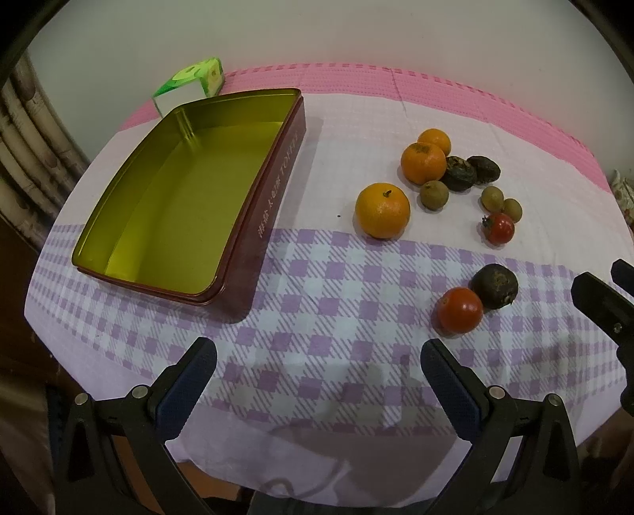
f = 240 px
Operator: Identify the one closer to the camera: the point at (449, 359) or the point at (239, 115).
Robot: Of the point at (449, 359) and the point at (239, 115), the shallower in depth is the point at (449, 359).
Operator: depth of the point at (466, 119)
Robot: The point at (466, 119) appears at a camera distance of 26.4 centimetres.
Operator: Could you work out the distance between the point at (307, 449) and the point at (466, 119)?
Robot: The segment joining the point at (307, 449) and the point at (466, 119) has a length of 42.7 centimetres.
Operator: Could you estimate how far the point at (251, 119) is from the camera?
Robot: From where the picture was taken, the point at (251, 119) is about 25.2 centimetres away.
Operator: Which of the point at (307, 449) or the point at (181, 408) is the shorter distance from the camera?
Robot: Checking the point at (307, 449) against the point at (181, 408), the one with less depth is the point at (181, 408).
